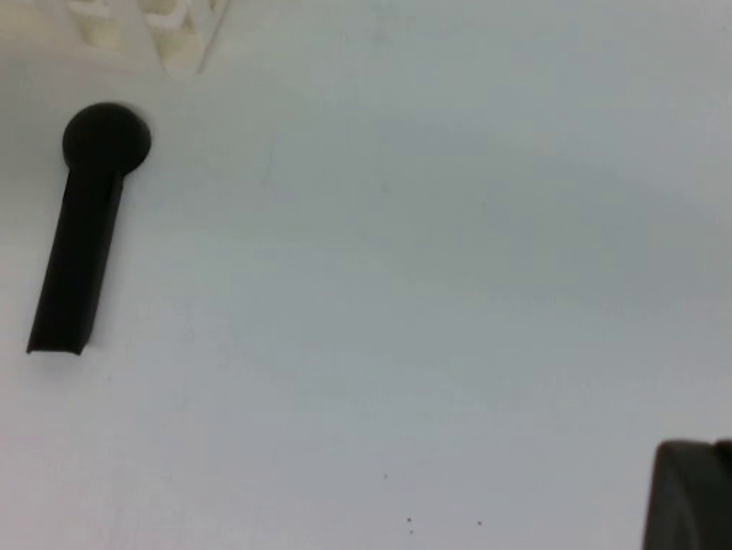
camera-nearest of the surface at <168, 88> and the surface at <588, 400>: the surface at <588, 400>
farther item, the surface at <568, 156> vs the surface at <406, 515>: the surface at <568, 156>
the surface at <681, 271> z-depth: 42.2 cm
camera-to-surface at <654, 294> distance: 41.8 cm
